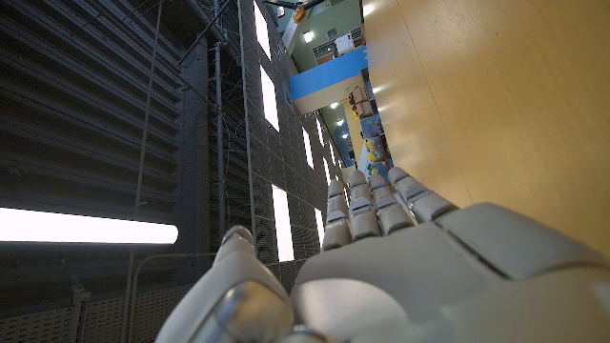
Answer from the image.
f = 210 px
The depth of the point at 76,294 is 1.298 m.
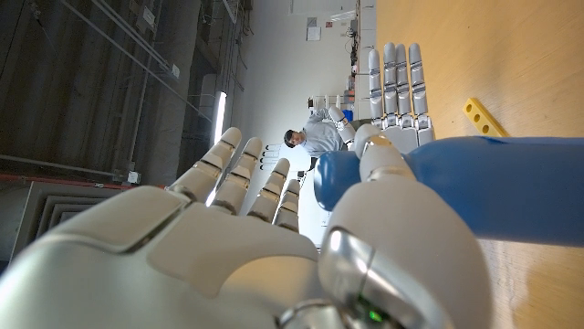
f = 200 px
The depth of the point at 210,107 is 4.029 m.
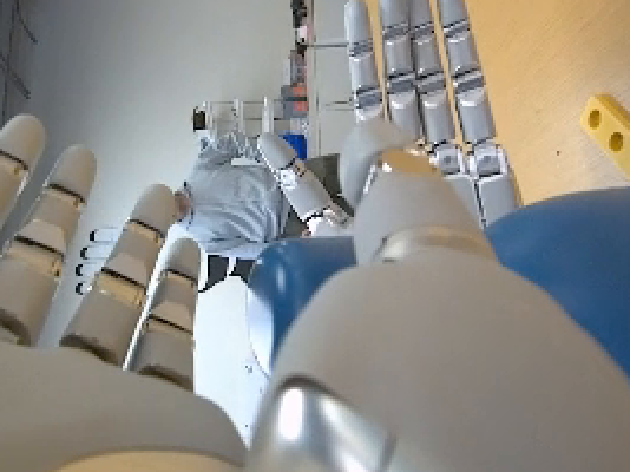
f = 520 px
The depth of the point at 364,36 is 0.366 m.
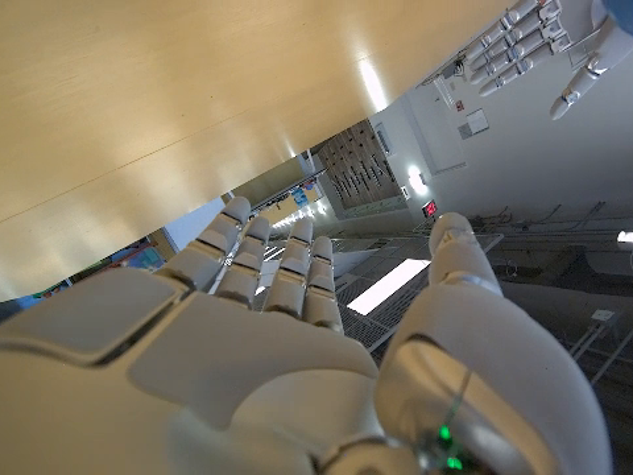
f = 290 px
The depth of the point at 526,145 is 3.706 m.
